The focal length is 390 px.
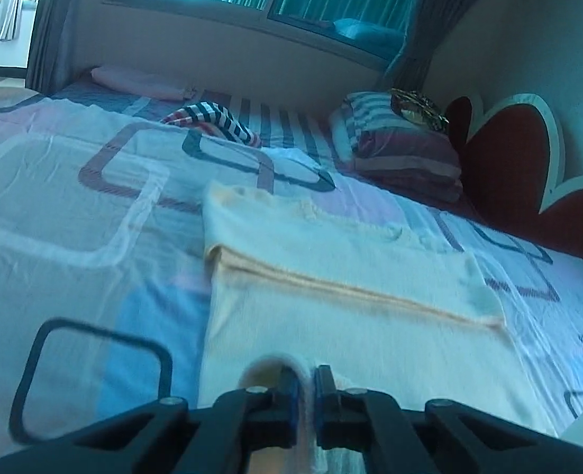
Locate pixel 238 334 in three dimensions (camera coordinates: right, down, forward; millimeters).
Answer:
(-43, 77, 306)

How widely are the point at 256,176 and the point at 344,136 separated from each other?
4.078 ft

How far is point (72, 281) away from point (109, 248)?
0.059m

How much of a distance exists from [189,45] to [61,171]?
170.5cm

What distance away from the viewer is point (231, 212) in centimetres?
45.6

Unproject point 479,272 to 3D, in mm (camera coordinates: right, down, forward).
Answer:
(280, 48, 540)

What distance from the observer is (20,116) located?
1.644 feet

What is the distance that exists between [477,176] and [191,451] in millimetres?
1917

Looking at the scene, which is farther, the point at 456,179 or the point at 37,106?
the point at 456,179

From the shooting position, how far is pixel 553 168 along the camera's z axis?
126.2 cm

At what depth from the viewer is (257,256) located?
38.0 cm

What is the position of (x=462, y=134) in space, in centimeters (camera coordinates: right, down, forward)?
(88.9, -56.0, 190.3)

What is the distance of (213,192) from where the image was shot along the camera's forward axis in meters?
0.469

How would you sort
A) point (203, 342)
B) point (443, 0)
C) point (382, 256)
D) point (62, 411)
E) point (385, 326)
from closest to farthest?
point (62, 411), point (203, 342), point (385, 326), point (382, 256), point (443, 0)

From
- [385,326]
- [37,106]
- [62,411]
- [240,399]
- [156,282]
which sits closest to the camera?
[240,399]

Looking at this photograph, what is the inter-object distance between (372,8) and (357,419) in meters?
2.551

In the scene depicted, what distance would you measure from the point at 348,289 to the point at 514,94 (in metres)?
1.824

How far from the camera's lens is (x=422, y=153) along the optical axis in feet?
5.025

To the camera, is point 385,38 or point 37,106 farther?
point 385,38

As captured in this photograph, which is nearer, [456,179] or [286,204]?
[286,204]

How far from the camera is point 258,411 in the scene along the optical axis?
0.097 metres

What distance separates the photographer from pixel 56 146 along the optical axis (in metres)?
0.464

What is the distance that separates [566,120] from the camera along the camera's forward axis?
1310 mm
